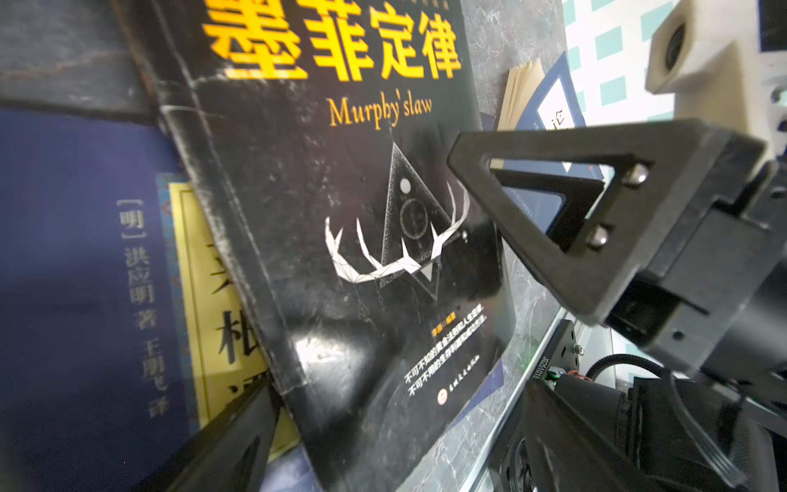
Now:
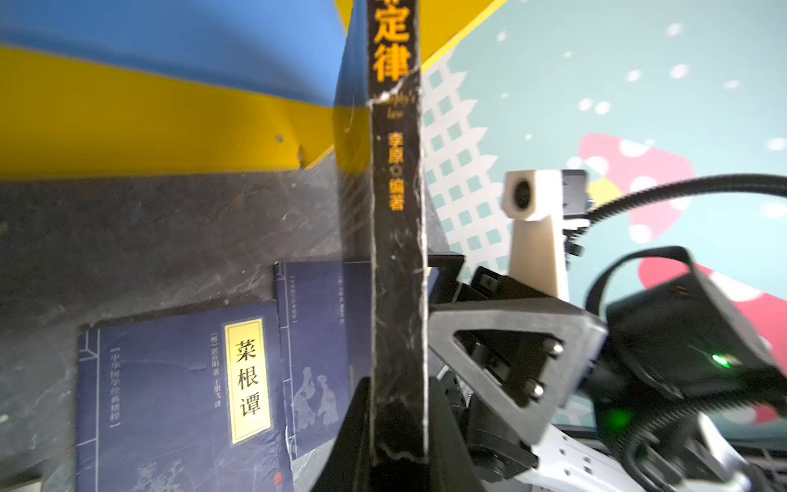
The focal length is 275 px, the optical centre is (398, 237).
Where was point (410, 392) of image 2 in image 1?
moved
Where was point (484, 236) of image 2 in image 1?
hidden
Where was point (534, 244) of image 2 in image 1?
moved
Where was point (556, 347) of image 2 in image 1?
moved
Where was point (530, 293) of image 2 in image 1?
moved
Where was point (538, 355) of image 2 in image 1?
moved
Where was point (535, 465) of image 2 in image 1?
out of view
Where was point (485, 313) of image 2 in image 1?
moved
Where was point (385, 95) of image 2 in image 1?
moved
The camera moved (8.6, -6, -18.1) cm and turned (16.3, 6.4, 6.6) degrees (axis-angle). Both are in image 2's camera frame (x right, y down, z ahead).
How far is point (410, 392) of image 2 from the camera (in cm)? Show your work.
Match in image 1: it moved, so can't triangulate
Depth: about 5.9 cm
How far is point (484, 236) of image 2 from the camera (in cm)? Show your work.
Match in image 1: hidden, so can't triangulate
Depth: about 63.1 cm
